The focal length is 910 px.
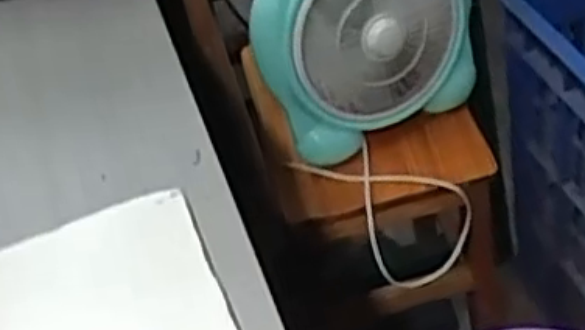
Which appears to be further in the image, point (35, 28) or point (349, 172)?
point (349, 172)

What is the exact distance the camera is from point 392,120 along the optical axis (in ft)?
3.096

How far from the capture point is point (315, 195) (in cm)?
89.6

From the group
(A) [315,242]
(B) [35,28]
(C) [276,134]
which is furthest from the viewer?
(C) [276,134]

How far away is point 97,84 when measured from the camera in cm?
62.6

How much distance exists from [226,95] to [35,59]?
0.203 metres

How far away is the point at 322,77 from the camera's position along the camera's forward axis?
90.4 centimetres

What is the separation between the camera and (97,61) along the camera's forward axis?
634mm

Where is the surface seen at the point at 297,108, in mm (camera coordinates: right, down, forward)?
(6, -57, 912)

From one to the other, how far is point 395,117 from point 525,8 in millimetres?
202

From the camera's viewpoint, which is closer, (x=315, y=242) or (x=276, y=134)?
(x=315, y=242)

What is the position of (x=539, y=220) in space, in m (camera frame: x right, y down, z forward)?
(0.332, 0.075, 1.202)

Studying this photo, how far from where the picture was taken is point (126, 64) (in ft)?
2.076

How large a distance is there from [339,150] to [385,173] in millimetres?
54

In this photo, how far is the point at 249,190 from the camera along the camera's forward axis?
0.846 metres

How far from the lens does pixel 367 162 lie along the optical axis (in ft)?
3.042

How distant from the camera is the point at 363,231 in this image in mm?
930

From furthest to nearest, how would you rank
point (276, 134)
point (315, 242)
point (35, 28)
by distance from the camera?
point (276, 134)
point (315, 242)
point (35, 28)

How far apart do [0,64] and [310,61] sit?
34.6 cm

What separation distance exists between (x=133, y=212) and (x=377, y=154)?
47.1 cm

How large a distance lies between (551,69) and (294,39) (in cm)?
30.5

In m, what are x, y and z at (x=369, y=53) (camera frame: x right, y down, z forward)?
(0.076, -0.109, 0.890)

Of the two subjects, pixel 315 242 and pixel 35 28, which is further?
pixel 315 242
